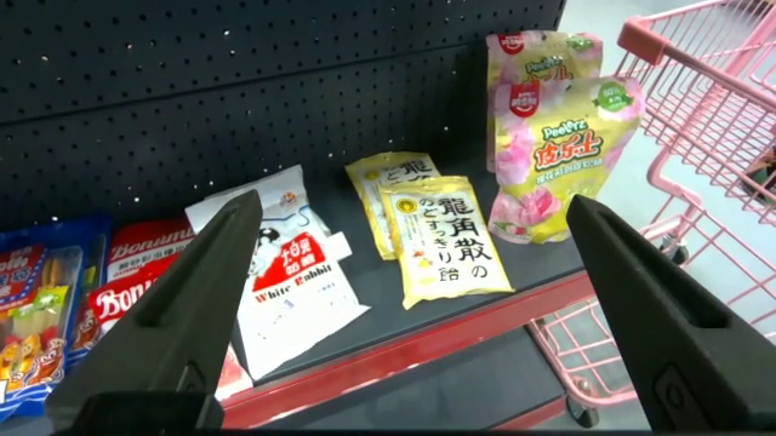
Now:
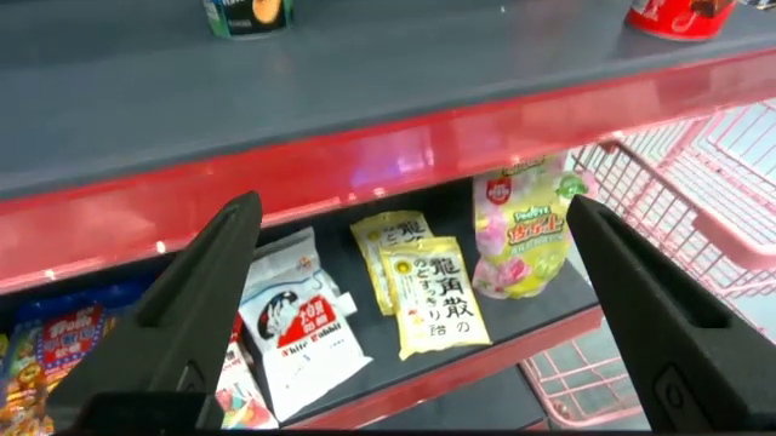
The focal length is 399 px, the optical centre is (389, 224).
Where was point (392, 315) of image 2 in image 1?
[393, 259]
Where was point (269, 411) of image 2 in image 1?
[242, 366]
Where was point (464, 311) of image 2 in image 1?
[481, 254]
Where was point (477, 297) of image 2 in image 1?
[494, 240]
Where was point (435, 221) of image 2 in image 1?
[443, 163]
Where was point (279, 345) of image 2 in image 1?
[255, 288]
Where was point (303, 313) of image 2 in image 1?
[286, 252]
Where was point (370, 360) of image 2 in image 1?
[367, 308]
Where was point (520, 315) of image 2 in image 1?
[545, 262]
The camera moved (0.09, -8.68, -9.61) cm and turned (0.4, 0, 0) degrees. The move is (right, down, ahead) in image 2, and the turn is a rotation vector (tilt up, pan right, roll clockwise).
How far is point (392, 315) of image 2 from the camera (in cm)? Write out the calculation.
In image 1: (393, 259)
Lens distortion: small
With the camera's turn undone = (393, 259) rotated by (-0.4, 0, 0) degrees = (393, 262)
Parallax in y = 262 - 315 = -53 px
Pixels from centre = 262 - 224 = 38 px
Depth = (focal length × move down - pixels from centre × move ahead) / parallax = (399 × (-8.68) - 38 × (-9.61)) / (-53) = (-3463.32 - (-365.18)) / (-53) = -3098.14 / (-53) = 58.5 cm
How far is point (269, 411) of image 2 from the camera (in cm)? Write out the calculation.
In image 1: (242, 366)
Lens distortion: small
With the camera's turn undone = (242, 366) rotated by (-0.4, 0, 0) degrees = (242, 369)
Parallax in y = 369 - 411 = -42 px
Pixels from centre = 369 - 224 = 145 px
Depth = (focal length × move down - pixels from centre × move ahead) / parallax = (399 × (-8.68) - 145 × (-9.61)) / (-42) = (-3463.32 - (-1393.45)) / (-42) = -2069.87 / (-42) = 49.3 cm
